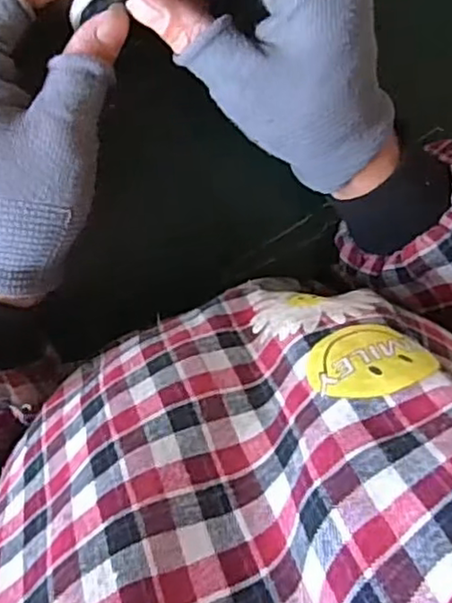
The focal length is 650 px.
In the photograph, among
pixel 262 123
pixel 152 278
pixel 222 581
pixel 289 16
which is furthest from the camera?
pixel 152 278

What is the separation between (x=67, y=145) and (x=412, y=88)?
0.20 metres

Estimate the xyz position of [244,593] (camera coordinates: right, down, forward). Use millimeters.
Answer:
(4, 70, 176)

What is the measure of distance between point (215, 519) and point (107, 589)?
0.03m

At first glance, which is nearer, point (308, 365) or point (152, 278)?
point (308, 365)

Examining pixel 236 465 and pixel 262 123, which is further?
pixel 262 123

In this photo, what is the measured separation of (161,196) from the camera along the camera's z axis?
58.1 cm

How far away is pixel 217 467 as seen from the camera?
8.05 inches

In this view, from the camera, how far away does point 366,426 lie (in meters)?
0.18

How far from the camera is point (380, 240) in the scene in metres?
0.32

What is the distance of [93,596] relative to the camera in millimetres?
171

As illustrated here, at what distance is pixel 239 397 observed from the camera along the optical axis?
223 mm

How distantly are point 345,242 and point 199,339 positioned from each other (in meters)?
0.12

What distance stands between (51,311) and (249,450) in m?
0.38

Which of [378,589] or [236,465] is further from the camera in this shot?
[236,465]

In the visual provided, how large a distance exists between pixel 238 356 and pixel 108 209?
36.0 centimetres

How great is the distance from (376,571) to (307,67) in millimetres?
175

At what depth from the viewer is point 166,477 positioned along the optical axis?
198 mm

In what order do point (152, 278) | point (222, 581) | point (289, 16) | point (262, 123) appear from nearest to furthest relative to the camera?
1. point (222, 581)
2. point (289, 16)
3. point (262, 123)
4. point (152, 278)

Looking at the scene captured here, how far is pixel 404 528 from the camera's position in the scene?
151 mm

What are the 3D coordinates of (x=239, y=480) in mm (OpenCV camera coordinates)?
(3, 50, 202)

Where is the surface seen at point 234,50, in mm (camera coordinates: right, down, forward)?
(4, -99, 245)

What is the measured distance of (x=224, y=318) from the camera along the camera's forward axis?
0.26 metres
